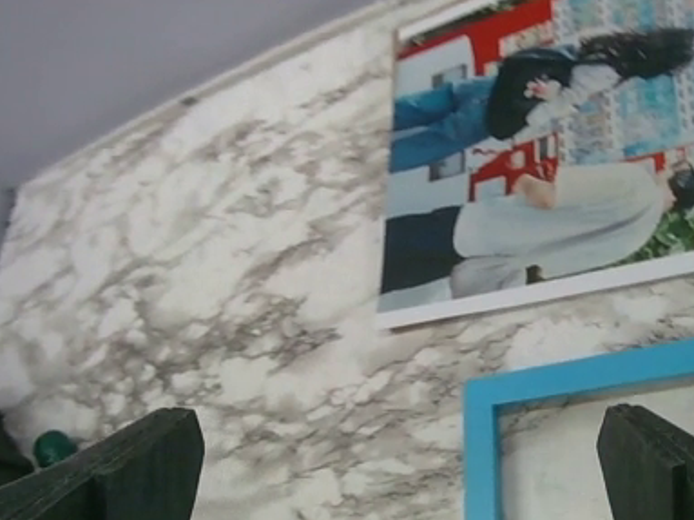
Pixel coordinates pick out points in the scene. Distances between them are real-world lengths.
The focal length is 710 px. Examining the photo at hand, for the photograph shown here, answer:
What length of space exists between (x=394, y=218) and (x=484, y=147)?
8.9 cm

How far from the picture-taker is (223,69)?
2.677 feet

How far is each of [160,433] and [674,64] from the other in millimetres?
455

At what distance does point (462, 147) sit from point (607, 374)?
231mm

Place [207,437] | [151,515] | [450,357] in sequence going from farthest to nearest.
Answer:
[207,437] → [450,357] → [151,515]

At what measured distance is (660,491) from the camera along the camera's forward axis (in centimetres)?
10.6

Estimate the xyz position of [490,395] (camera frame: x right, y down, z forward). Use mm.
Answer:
(88, 84, 427)

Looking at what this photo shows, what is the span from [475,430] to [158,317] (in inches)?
14.90

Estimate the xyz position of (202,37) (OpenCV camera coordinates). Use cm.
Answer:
(-14.8, -22.9, 78.0)

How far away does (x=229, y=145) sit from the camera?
75.1cm

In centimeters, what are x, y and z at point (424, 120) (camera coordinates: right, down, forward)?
(6.5, -11.3, 59.2)

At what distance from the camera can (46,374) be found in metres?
0.771

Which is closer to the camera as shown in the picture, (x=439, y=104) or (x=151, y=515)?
(x=151, y=515)

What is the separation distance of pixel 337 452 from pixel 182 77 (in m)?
0.504

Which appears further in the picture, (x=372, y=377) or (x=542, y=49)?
(x=542, y=49)

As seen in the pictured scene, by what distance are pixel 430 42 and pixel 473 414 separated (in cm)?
34.8

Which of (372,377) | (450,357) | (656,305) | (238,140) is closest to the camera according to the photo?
(656,305)

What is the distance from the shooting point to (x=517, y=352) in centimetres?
45.2

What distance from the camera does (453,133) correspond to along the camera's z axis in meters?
0.566

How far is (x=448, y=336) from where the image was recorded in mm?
489

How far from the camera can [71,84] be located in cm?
85.8

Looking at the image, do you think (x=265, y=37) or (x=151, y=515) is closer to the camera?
(x=151, y=515)

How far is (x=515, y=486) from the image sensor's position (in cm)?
41.2
